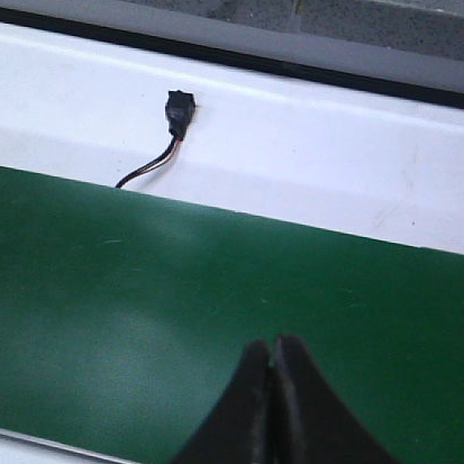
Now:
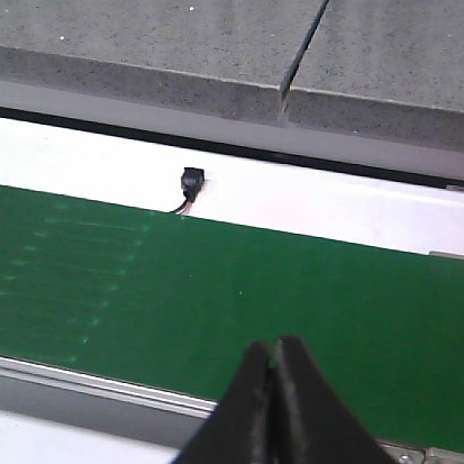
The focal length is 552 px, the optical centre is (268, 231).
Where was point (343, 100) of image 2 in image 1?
[375, 8]
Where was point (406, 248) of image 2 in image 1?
[443, 207]
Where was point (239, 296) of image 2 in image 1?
[237, 325]
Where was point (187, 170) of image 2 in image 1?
[172, 95]
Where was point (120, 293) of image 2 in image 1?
[88, 323]
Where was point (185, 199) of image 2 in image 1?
[173, 138]
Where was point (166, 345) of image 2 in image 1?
[148, 401]
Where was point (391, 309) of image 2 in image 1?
[428, 344]
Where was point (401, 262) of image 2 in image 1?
[443, 270]
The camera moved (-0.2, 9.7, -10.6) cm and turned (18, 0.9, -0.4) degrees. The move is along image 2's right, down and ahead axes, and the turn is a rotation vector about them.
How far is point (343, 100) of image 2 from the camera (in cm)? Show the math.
Same point in image 1: (375, 8)
Lens distortion: small
Without the rotation = (375, 8) rotated by (-18, -0.9, 0.4) degrees = (360, 193)
Disparity in y = 193 - 100 = 93 px
Pixels from centre = 193 - 231 = -38 px
Depth = (focal length * move down - pixels from centre * move ahead) / disparity = (552 * 9.7 - (-38) * (-10.6)) / 93 = (5354.4 - 402.8) / 93 = 4951.6 / 93 = 53.2 cm
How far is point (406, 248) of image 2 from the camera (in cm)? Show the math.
Same point in image 1: (443, 207)
Lens distortion: small
Without the rotation = (443, 207) rotated by (-18, -0.9, 0.4) degrees = (439, 385)
Disparity in y = 385 - 248 = 137 px
Pixels from centre = 385 - 231 = 154 px
Depth = (focal length * move down - pixels from centre * move ahead) / disparity = (552 * 9.7 - 154 * (-10.6)) / 137 = (5354.4 - (-1632.4)) / 137 = 6986.8 / 137 = 51.0 cm
